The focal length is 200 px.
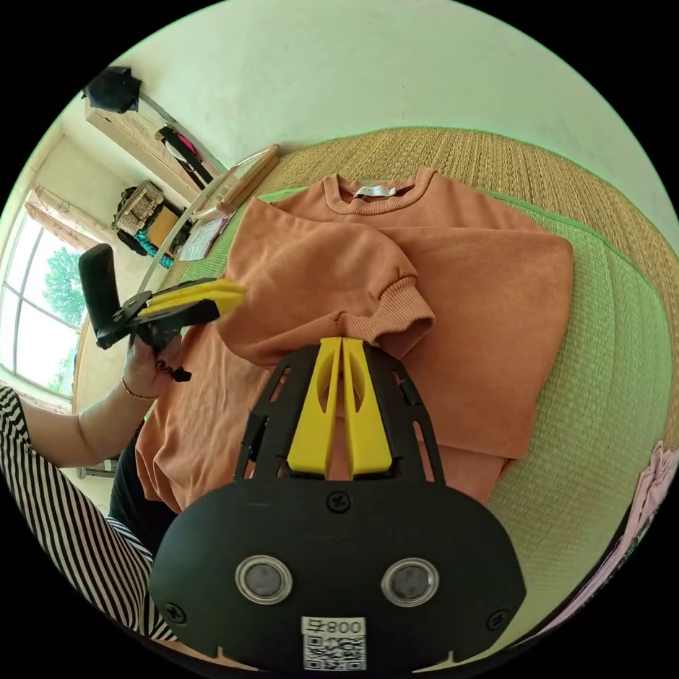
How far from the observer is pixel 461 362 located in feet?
0.578

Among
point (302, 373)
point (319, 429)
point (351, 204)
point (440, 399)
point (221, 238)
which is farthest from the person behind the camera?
point (221, 238)

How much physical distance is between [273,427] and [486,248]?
0.267 meters

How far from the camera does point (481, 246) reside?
0.620 ft

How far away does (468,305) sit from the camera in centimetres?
19.0

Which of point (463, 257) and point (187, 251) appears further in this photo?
point (187, 251)

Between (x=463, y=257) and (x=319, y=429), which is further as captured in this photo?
(x=463, y=257)

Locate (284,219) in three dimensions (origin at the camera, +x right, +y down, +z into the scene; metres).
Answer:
(-0.112, -0.246, 0.370)

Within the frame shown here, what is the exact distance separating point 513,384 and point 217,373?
1.472 ft

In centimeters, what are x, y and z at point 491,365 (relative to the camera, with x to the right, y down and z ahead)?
(14.3, 2.4, 15.8)

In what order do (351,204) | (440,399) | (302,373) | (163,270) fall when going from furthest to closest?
1. (163,270)
2. (351,204)
3. (440,399)
4. (302,373)

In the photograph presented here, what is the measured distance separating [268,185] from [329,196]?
407 mm

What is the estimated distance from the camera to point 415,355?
0.656 ft

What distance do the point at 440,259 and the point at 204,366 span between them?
46.5 cm

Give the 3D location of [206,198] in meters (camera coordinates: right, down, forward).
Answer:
(-0.677, -0.728, 0.764)

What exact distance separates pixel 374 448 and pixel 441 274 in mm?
213

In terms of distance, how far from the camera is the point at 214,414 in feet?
1.054

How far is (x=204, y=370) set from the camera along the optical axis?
37.5 cm

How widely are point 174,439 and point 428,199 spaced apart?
68.1cm

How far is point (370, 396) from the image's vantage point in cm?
8.3

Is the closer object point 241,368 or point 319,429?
point 319,429

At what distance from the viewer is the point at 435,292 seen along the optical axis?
0.690 feet

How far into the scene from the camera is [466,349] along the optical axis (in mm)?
178
